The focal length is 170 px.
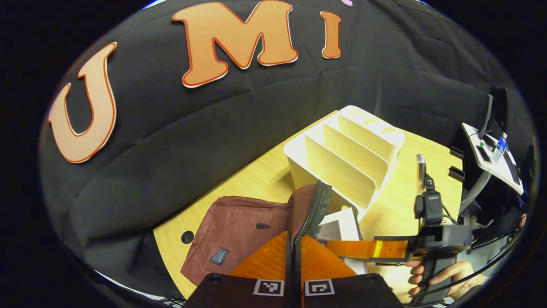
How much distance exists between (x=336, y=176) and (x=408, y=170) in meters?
0.315

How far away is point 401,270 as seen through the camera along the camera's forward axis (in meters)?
0.214

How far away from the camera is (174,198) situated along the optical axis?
465mm

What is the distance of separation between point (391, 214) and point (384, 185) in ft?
0.366

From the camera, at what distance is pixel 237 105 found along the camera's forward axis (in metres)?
0.463

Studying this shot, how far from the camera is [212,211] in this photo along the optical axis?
0.376 metres

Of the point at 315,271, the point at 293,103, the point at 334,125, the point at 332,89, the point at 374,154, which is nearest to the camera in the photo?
the point at 315,271

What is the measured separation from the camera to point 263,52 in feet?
1.310

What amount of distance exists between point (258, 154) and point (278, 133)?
0.394 ft

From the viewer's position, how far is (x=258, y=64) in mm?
419

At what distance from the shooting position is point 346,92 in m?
0.791

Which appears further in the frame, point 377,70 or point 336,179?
point 377,70

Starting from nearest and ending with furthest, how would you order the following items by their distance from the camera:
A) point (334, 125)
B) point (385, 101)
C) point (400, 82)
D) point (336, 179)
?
point (336, 179)
point (334, 125)
point (400, 82)
point (385, 101)

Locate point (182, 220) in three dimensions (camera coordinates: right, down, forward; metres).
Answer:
(-0.326, 0.254, 0.478)

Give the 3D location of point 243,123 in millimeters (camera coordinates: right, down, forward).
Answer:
(-97, -109, 515)

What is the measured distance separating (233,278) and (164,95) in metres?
0.413

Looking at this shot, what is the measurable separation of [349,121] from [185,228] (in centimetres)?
67.8

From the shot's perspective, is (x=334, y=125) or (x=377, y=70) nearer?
(x=334, y=125)

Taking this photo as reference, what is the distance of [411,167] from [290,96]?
21.34 inches

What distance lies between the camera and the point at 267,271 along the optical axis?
0.246ft

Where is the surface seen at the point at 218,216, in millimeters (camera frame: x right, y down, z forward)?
(-139, 171, 369)

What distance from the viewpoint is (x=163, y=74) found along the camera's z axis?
27.5 cm

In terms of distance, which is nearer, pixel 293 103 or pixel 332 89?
pixel 293 103
